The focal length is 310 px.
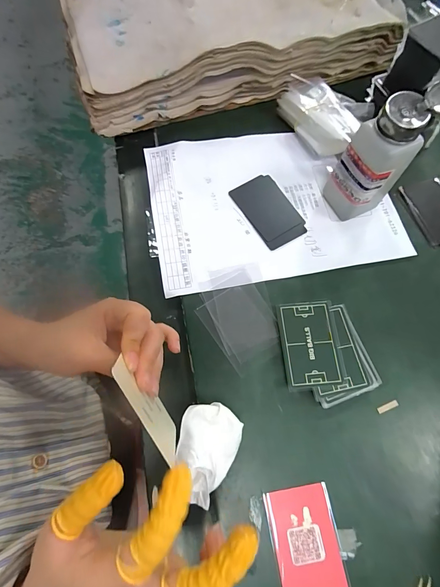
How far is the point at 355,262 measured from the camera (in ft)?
1.18

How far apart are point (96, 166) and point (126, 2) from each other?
1031 mm

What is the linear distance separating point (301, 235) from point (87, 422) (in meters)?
0.33

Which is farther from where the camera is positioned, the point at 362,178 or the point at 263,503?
the point at 362,178

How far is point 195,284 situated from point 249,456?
18.1cm

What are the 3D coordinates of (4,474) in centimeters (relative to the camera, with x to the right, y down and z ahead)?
(-18.0, 15.1, 25.2)

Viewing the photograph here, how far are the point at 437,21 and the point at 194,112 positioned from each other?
284 mm

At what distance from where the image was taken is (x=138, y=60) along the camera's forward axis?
380 mm

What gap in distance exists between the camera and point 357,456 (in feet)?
0.93

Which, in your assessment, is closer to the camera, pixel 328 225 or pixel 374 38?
pixel 328 225

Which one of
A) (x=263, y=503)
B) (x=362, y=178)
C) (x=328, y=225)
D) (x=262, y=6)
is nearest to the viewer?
(x=263, y=503)

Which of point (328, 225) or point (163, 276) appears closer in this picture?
point (163, 276)

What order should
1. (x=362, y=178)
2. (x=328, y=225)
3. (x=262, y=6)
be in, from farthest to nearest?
(x=262, y=6), (x=328, y=225), (x=362, y=178)

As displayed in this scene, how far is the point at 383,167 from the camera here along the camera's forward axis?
0.992ft

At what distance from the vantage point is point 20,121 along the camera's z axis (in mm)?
1425

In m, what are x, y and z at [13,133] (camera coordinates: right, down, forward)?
(-0.927, -0.713, 1.395)

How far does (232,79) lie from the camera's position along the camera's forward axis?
0.41m

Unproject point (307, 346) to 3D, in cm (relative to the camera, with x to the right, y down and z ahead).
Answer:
(8.8, 5.4, 30.8)

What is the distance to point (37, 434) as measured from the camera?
29.5cm

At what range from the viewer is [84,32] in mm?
386

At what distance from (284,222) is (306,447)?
0.25m

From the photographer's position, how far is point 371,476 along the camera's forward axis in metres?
0.28

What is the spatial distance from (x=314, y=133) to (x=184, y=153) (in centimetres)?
17.0
